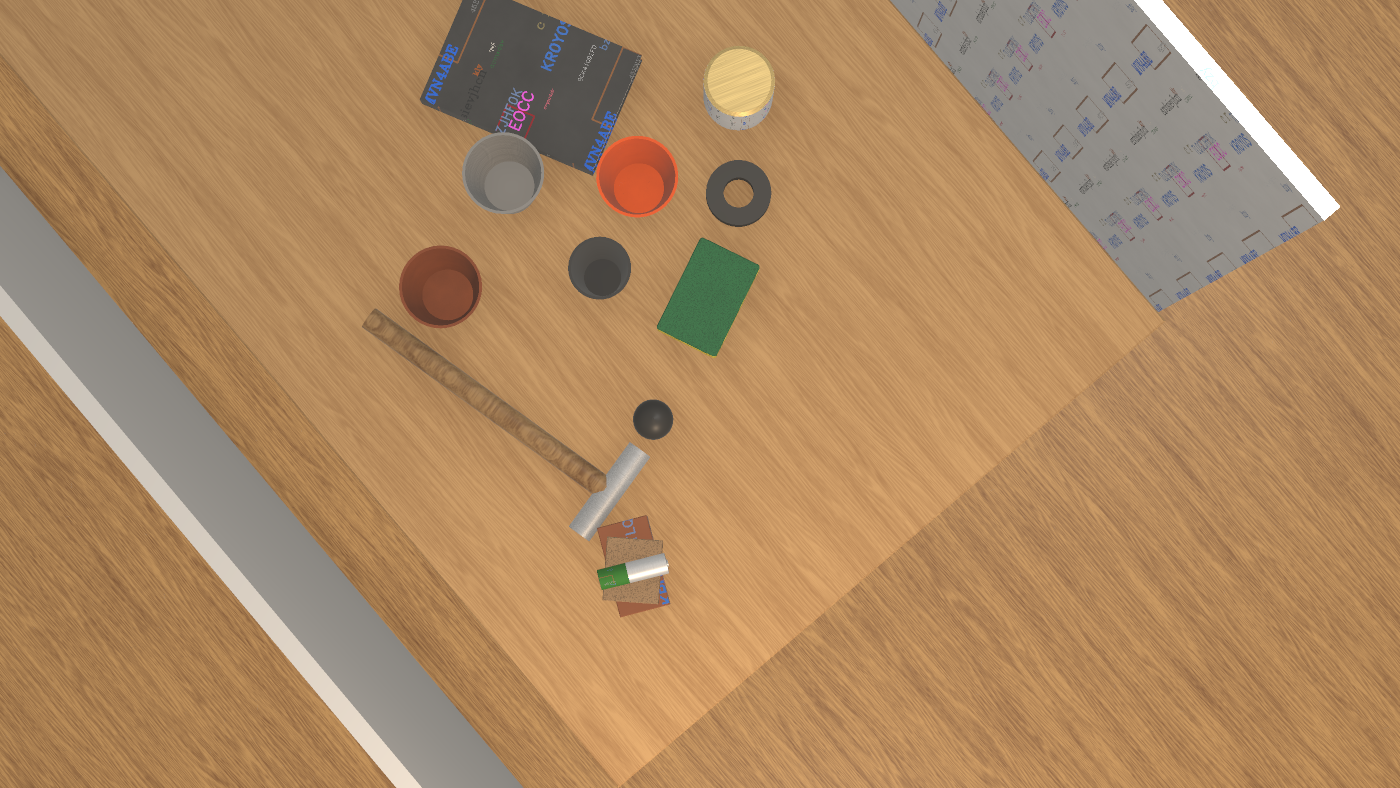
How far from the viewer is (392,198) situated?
11.028ft

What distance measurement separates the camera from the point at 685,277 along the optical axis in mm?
3327

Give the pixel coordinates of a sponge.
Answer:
(708, 297)

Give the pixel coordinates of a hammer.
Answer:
[519, 426]

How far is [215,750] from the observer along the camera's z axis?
13.517ft

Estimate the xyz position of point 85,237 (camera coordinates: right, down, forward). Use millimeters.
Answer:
(-810, -206, 4157)

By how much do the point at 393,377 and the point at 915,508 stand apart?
1.875 feet

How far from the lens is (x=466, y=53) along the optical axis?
10.950 ft

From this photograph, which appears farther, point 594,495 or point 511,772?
point 511,772

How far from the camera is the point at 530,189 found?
132.20 inches

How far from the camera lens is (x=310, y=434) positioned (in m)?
4.143

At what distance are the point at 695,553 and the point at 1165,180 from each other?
658 millimetres

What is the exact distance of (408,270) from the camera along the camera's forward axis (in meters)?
3.268

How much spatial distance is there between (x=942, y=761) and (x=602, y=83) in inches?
47.36

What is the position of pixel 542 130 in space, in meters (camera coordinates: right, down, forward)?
(-0.167, -0.279, 3.333)

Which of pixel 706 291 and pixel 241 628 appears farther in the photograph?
pixel 241 628

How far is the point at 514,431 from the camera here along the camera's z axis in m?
3.324

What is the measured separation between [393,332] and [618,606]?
1.250 feet
